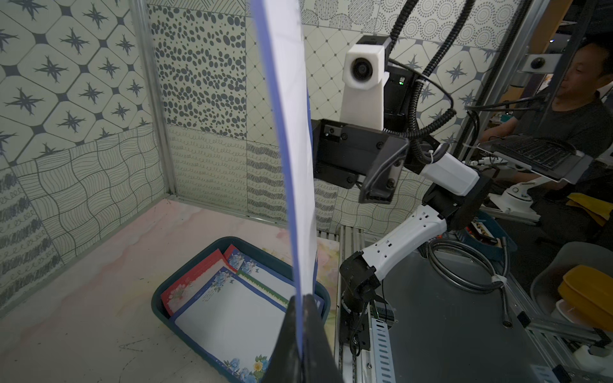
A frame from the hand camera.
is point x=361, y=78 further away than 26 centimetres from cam no
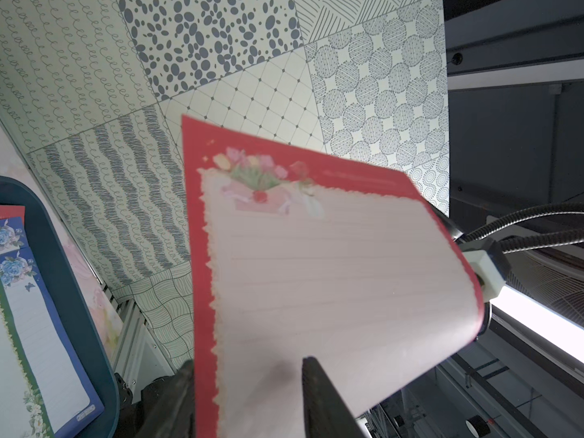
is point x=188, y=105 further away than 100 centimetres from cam no
